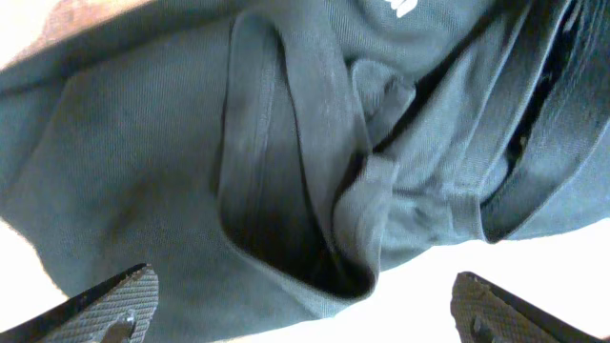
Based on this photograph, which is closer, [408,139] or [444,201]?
[408,139]

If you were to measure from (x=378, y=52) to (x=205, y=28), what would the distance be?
0.244 feet

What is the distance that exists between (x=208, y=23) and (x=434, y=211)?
148 millimetres

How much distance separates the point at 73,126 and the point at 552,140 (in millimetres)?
221

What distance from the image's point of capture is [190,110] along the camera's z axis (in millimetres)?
138

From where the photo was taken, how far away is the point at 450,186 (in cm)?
16.4

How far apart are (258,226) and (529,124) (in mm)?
143

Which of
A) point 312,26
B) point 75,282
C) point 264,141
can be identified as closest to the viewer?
point 312,26

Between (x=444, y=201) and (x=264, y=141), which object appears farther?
(x=444, y=201)

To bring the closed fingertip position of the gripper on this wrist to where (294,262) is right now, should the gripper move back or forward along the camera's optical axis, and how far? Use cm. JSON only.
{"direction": "forward", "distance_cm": 6.5}

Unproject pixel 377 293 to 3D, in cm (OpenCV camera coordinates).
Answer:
(5.9, 10.0, 25.3)

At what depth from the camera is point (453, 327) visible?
0.297 metres

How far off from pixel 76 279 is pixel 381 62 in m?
0.192

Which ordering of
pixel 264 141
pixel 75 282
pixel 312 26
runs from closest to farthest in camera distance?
pixel 312 26
pixel 264 141
pixel 75 282

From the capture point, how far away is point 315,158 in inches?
5.64

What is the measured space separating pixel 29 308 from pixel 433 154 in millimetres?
264

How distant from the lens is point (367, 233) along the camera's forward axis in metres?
0.142

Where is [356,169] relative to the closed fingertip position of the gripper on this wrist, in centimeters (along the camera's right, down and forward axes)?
(2.4, -3.5, 4.8)

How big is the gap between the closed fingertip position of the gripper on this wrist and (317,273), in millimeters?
68

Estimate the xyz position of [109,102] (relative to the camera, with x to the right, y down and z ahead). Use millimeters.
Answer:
(-84, -30, 130)

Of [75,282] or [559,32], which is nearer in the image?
[559,32]

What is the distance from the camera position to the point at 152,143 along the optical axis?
14.1 centimetres

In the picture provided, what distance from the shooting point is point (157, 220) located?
15.3 cm

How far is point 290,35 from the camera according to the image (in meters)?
0.124

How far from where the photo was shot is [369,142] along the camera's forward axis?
14.3 cm

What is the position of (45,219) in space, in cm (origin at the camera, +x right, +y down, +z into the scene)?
(-12.9, 2.3, 15.1)

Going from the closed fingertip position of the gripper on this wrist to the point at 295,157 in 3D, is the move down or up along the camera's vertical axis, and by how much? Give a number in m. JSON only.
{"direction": "up", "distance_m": 0.041}
